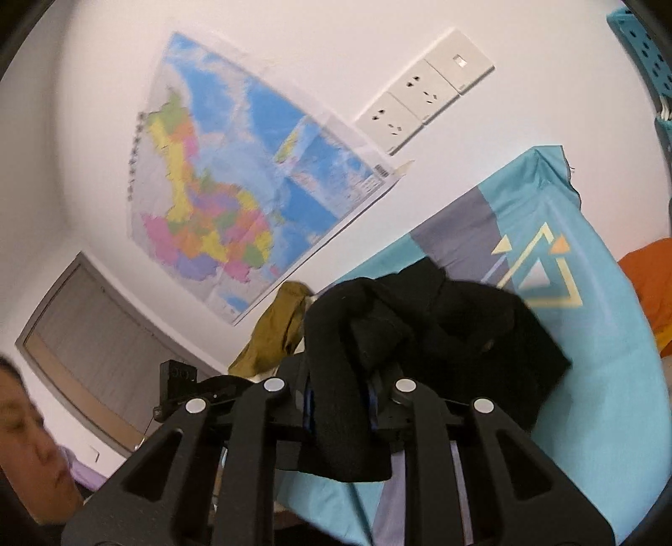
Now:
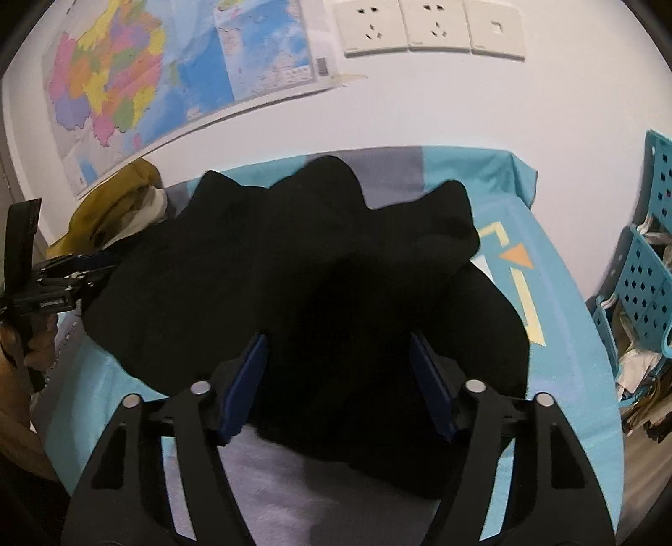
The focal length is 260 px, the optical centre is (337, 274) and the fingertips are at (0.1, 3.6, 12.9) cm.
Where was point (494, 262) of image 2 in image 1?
[546, 261]
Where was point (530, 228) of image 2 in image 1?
[564, 213]
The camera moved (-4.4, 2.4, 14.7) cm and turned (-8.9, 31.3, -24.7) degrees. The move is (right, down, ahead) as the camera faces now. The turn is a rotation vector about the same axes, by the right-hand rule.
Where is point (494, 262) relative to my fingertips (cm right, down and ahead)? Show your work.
In image 1: (546, 261)
Lens distortion: too large to triangulate
Depth ≈ 19.5 cm
Right of the camera ≈ 13.6 cm
Down from the camera ≈ -1.0 cm
From the fingertips = (right, down, depth) - fingertips = (13.6, -1.0, 19.5) - (0.1, 3.6, 12.9) = (13.5, -4.6, 6.6) cm
Would closing now pinch that exact spot? no
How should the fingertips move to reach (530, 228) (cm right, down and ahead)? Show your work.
In image 1: (564, 213)
Lens distortion: too large to triangulate
Depth ≈ 21.5 cm
Right of the camera ≈ 20.4 cm
Down from the camera ≈ -4.8 cm
From the fingertips = (right, down, depth) - fingertips = (20.4, -4.8, 21.5) - (0.1, 3.6, 12.9) = (20.3, -8.4, 8.6) cm
Would closing now pinch that exact spot? no
